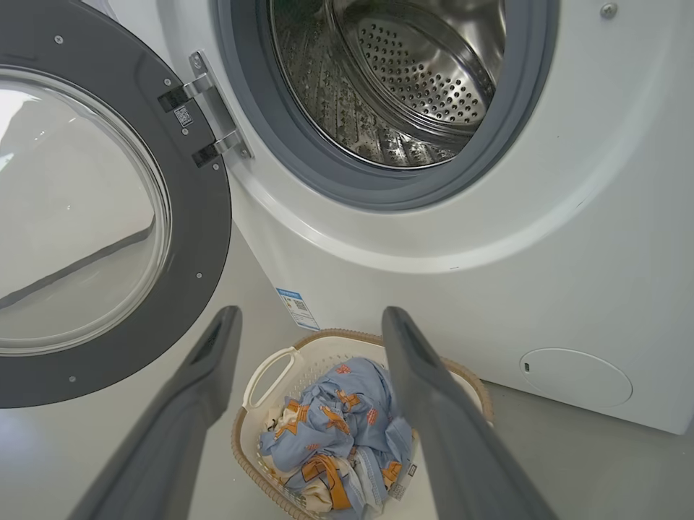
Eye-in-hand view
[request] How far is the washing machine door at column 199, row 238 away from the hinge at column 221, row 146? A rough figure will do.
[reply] About 0.12 m
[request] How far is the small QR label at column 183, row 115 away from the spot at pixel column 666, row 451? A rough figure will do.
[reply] About 0.63 m
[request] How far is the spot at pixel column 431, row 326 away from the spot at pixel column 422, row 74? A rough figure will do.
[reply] About 0.38 m
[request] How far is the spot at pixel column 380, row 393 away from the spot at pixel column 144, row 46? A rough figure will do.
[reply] About 0.48 m
